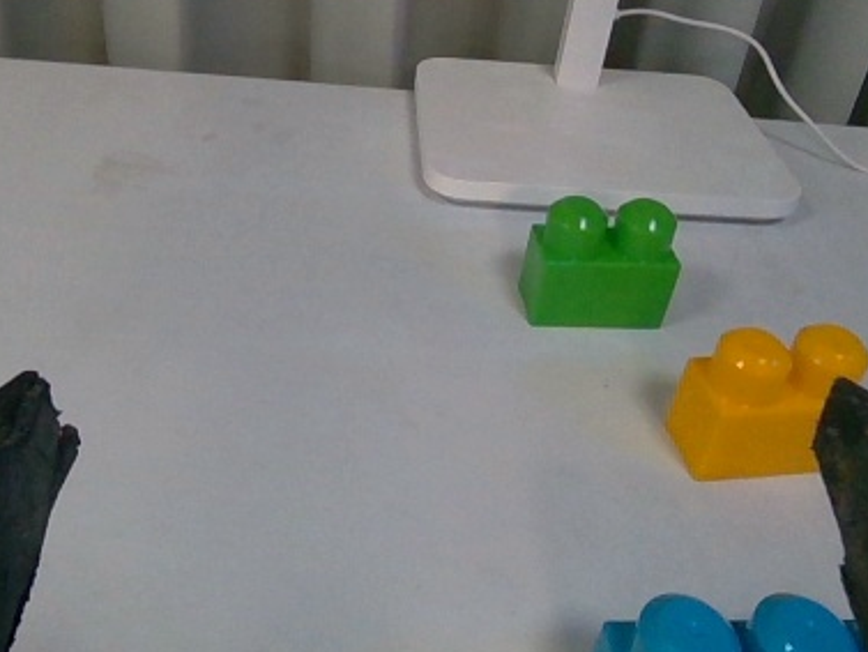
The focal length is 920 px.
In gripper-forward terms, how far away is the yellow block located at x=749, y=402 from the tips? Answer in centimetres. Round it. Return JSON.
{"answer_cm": 18}

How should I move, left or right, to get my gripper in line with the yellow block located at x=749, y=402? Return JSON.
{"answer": "right"}

